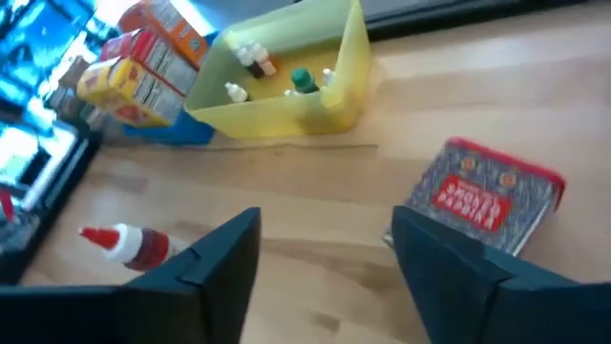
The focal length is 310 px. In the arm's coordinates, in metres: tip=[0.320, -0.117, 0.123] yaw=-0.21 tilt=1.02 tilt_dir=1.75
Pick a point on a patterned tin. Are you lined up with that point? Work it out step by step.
Patterned tin: pixel (489, 194)
Spot straight below the gripper: (424, 288)
Gap right in the picture ~ 0.052 m
Gap up in the picture ~ 0.038 m
Picture right, in the arm's axes = (cos(yaw), sin(yaw)) = (cos(-0.21), sin(-0.21)) = (0.978, -0.208)
Picture up, in the arm's axes = (-sin(yaw), cos(yaw)) = (0.208, 0.978)
Move = gap right * picture right + gap up * picture up = 0.052 * (0.978, -0.208) + 0.038 * (0.208, 0.978) = (0.059, 0.026) m
Goal = tip + move = (0.320, -0.117) + (0.059, 0.026) = (0.379, -0.091) m
Length of the move = sqrt(0.059**2 + 0.026**2) = 0.064 m
Lined up (within 0.02 m)? 0.064 >= 0.02, so no
